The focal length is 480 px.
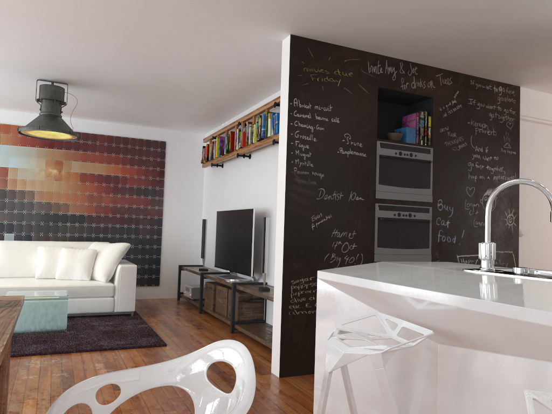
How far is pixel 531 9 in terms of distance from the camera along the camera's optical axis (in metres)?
3.03

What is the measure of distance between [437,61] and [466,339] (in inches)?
121

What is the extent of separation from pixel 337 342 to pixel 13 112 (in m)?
6.22

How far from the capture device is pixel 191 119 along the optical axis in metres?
6.42

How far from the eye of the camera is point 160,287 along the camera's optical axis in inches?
277

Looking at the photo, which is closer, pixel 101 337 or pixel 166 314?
pixel 101 337

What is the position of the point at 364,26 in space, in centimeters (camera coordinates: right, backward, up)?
(62, -337, 127)

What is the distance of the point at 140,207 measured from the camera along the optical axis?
273 inches

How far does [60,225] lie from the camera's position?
6.47 metres

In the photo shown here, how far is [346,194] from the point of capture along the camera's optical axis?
12.2 ft

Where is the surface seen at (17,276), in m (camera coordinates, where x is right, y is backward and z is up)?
(-2.96, -5.47, -0.80)

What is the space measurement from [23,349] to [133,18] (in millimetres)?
2737

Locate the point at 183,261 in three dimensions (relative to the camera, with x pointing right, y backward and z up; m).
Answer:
(-1.39, -7.18, -0.81)

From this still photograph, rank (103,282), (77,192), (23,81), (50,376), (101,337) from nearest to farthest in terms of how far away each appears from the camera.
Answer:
(50,376) → (101,337) → (23,81) → (103,282) → (77,192)

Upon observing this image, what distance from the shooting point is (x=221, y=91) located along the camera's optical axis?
5068mm

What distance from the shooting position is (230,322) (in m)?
4.84

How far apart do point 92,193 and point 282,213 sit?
4088 mm

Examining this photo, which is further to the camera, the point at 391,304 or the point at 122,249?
the point at 122,249

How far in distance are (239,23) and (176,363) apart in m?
2.59

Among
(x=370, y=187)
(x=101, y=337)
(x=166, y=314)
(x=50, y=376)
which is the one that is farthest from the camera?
(x=166, y=314)

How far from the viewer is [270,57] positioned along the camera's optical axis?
4.04 m

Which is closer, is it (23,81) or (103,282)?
(23,81)

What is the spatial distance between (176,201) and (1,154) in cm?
236
